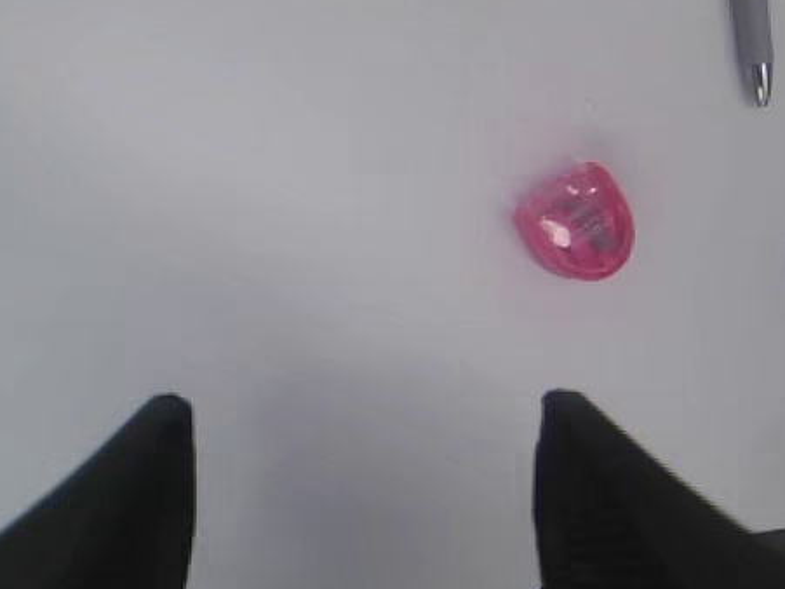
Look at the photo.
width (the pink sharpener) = 39 millimeters
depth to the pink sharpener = 312 millimeters
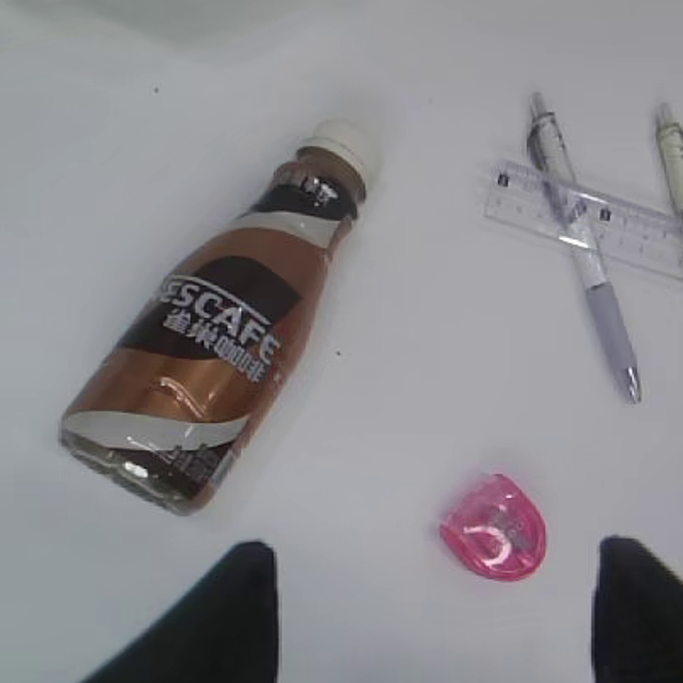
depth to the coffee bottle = 286 millimeters
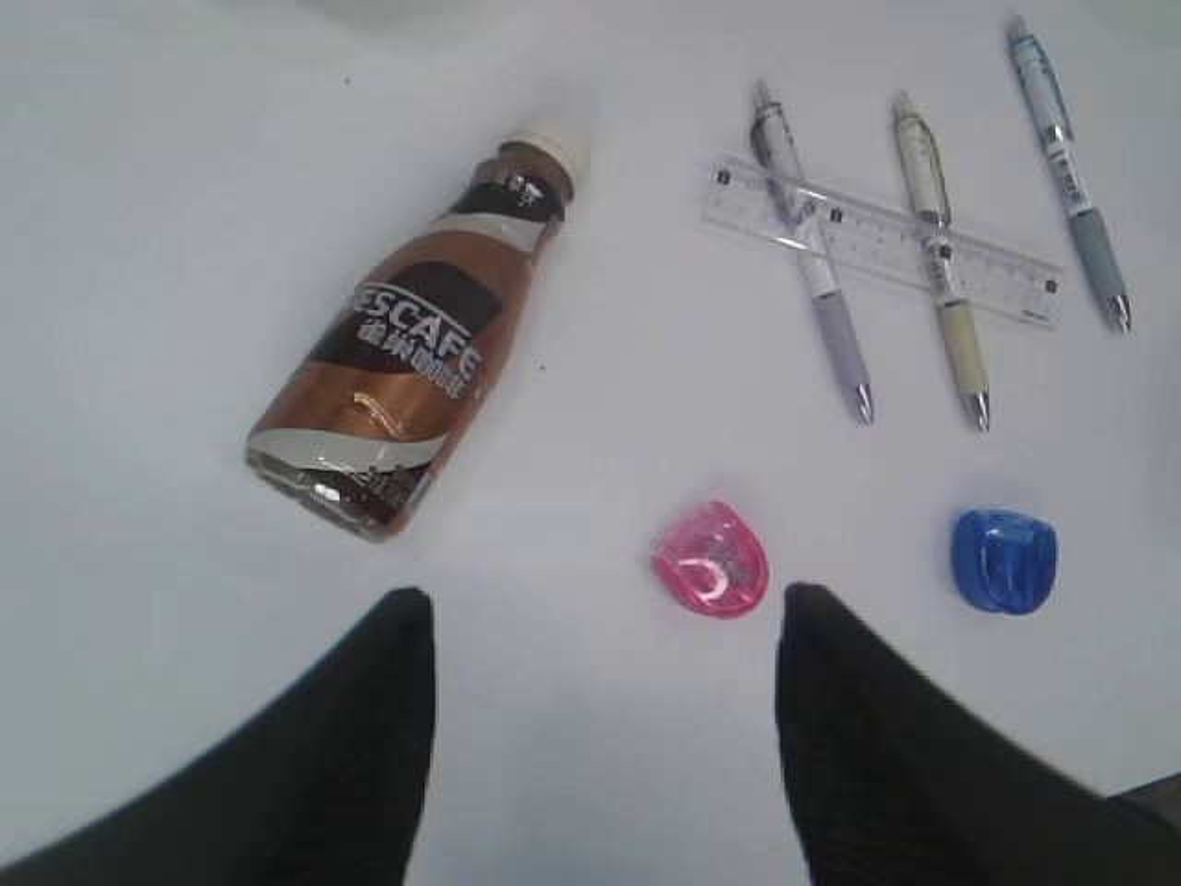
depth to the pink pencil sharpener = 339 millimeters
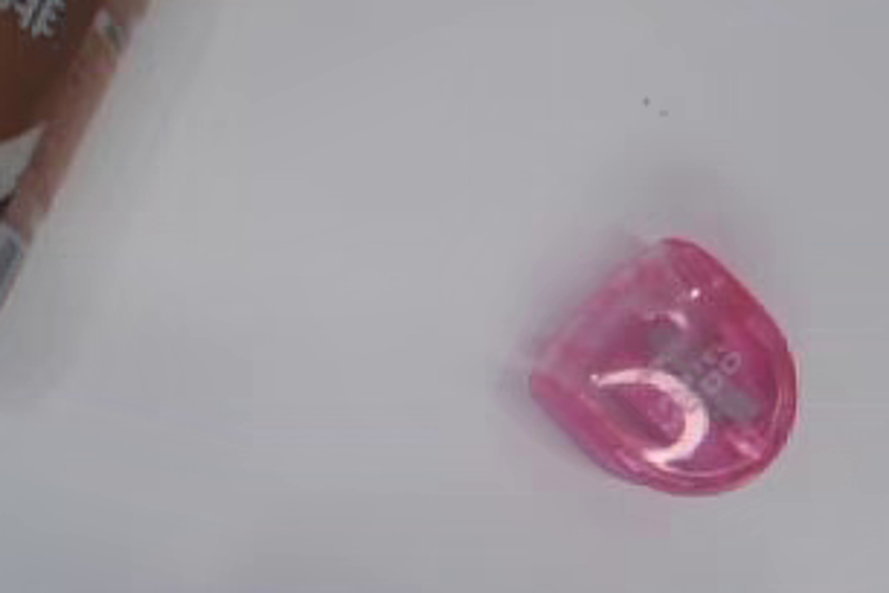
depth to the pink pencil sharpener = 242 millimeters
